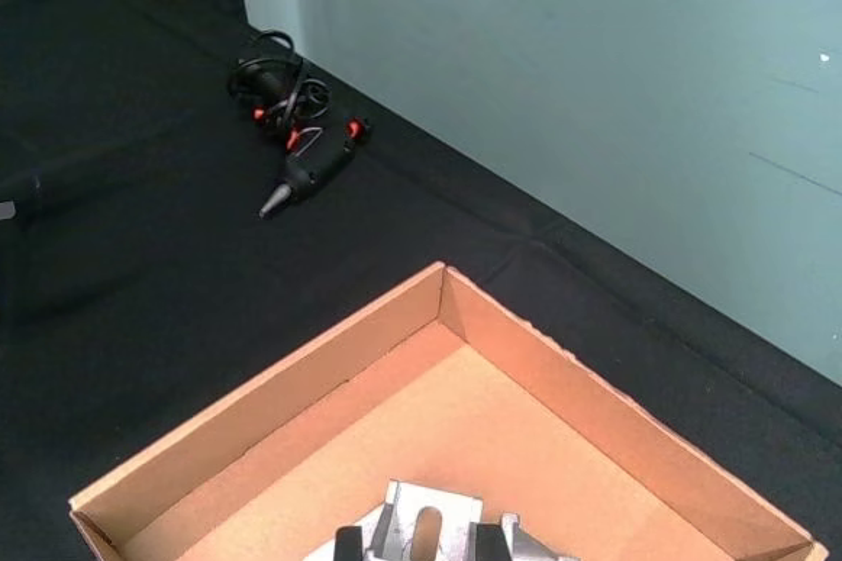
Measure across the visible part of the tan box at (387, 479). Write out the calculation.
True size ~ 24.8 cm
Edges: (102, 479), (735, 479)
Size in the image = 735 - 102 = 633 px
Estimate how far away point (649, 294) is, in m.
0.339
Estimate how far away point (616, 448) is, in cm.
26.4
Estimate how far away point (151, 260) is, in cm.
34.7
